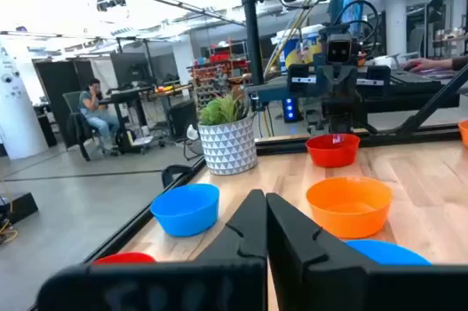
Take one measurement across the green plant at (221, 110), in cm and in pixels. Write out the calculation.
Real size ≈ 9.9 cm
Edge pixels: (200, 118), (243, 103)
Size in pixels = √((243 - 200)² + (118 - 103)²) = 46 px
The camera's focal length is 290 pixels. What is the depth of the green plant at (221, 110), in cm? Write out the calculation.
Depth = focal length × real size / size in pixels = 290 × 9.9 / 46 = 62.4 cm
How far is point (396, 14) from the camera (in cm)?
373.3
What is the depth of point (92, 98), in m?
4.178
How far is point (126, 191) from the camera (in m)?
3.011
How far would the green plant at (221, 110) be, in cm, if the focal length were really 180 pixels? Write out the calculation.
Depth = focal length × real size / size in pixels = 180 × 9.9 / 46 = 38.7 cm
